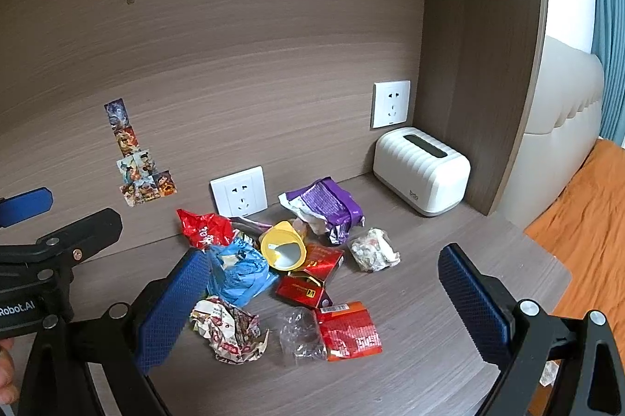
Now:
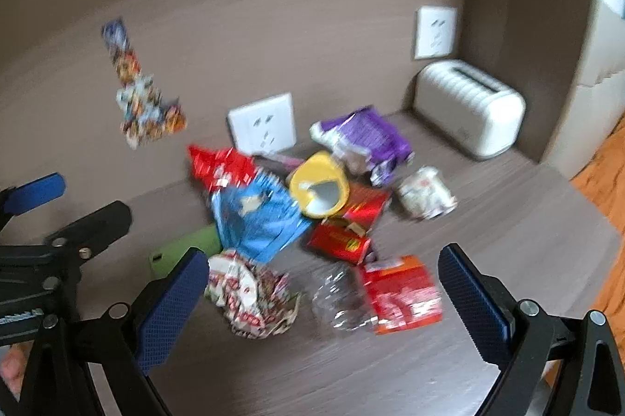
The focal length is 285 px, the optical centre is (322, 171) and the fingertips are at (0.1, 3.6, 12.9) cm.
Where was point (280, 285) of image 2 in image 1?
[253, 323]
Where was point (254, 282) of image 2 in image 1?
[233, 320]
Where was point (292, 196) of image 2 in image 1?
[262, 255]
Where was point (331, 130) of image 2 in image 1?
[295, 199]
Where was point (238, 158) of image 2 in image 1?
[219, 221]
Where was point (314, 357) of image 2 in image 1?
[280, 380]
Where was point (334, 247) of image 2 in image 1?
[296, 295]
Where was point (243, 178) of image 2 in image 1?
[223, 238]
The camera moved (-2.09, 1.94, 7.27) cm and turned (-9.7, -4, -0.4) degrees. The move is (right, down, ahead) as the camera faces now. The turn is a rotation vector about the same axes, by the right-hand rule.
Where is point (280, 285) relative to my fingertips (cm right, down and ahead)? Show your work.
Same point in image 1: (253, 323)
Lens distortion: too large to triangulate
Estimated depth ≈ 21.8 cm
Right of the camera ≈ -3.4 cm
Down from the camera ≈ 9.4 cm
Offset = (right, down, depth) − fingertips = (-3.4, 9.4, 21.8) − (0.1, 3.6, 12.9) = (-3.5, 5.8, 8.9) cm
Between the fingers? no
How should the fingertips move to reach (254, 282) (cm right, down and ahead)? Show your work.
Same point in image 1: (233, 320)
Lens distortion: too large to triangulate
Estimated depth ≈ 21.1 cm
Right of the camera ≈ -5.4 cm
Down from the camera ≈ 8.9 cm
Offset = (right, down, depth) − fingertips = (-5.4, 8.9, 21.1) − (0.1, 3.6, 12.9) = (-5.5, 5.3, 8.2) cm
Between the fingers? no
